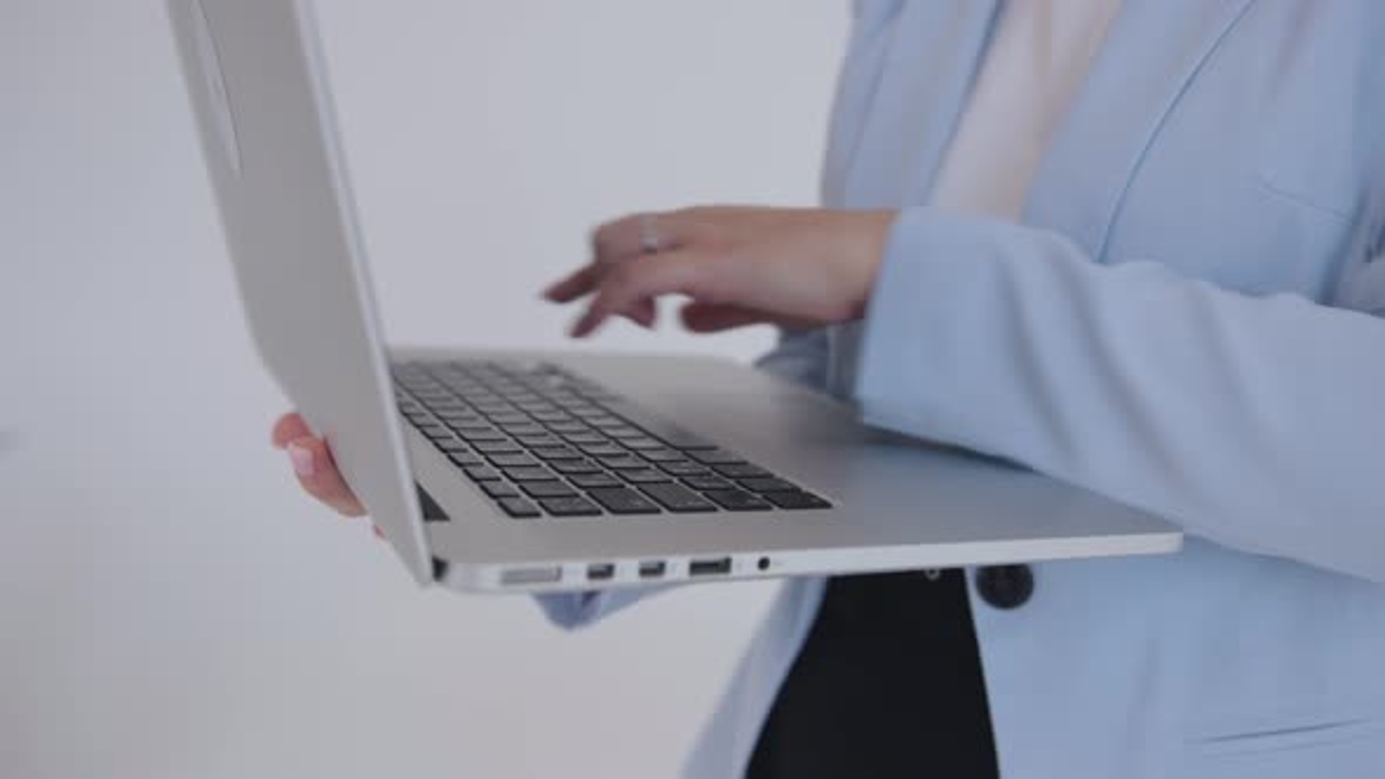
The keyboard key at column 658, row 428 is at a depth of 85 cm.
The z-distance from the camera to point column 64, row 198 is 128 cm.
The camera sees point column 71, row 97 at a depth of 127 cm.
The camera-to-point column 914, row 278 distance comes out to 73 cm.
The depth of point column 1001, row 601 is 80 cm.
